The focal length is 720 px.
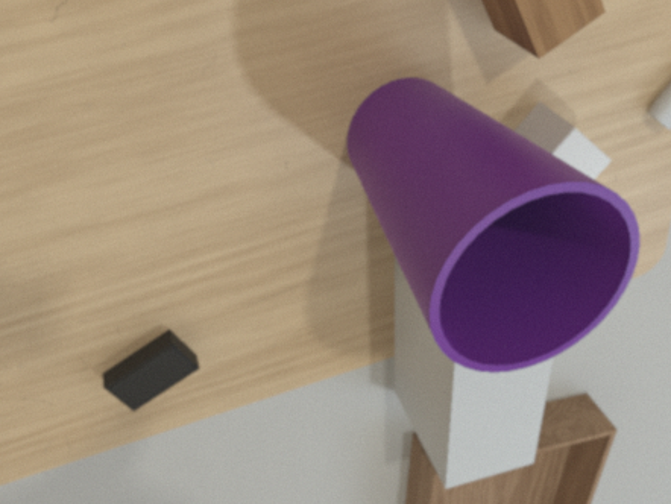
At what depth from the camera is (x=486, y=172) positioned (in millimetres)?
207

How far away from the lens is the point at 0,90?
0.796ft

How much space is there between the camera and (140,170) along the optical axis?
27.3 centimetres

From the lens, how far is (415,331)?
0.326 metres

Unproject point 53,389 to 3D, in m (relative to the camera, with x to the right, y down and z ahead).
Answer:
(-0.125, 0.061, 0.315)

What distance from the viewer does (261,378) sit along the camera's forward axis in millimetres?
349

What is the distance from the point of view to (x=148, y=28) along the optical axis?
24.6 centimetres

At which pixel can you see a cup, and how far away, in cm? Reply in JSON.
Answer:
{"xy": [516, 261], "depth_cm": 25.9}

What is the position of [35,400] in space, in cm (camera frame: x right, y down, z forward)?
(-13.3, 6.6, 31.6)

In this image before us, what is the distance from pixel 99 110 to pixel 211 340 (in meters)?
0.118

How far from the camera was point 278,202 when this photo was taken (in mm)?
298

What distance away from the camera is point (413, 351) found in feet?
1.098

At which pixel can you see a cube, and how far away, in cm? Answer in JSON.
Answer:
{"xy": [562, 140], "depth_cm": 29.0}
